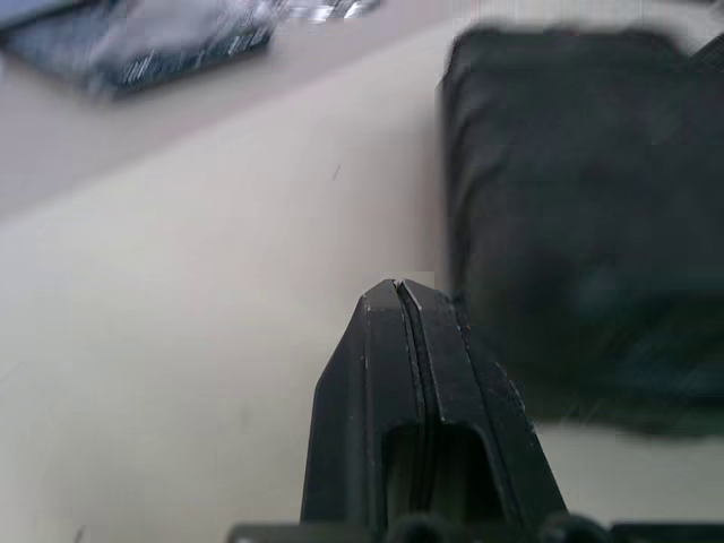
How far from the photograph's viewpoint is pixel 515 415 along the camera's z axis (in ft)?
0.20

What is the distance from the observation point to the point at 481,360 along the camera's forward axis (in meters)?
0.07

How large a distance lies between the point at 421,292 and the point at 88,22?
15.72 inches

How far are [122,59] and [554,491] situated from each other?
1.194 feet

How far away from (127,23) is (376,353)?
15.17 inches

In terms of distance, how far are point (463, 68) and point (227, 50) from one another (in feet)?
0.74

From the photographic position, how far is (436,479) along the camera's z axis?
0.06 meters

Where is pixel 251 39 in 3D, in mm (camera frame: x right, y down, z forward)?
(-92, -198, 375)

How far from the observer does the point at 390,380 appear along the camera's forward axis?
63 mm

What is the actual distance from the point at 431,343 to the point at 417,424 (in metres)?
0.01

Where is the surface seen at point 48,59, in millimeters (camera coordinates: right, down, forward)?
(-238, -164, 340)

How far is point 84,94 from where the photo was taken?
12.38 inches

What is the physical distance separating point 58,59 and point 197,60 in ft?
0.33

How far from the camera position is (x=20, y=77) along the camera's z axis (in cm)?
33.1

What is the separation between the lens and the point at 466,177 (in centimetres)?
17.3

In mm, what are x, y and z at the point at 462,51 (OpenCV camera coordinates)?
(55, -120, 240)

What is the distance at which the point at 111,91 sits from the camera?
0.32 metres

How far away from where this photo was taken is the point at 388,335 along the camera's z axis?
70 mm
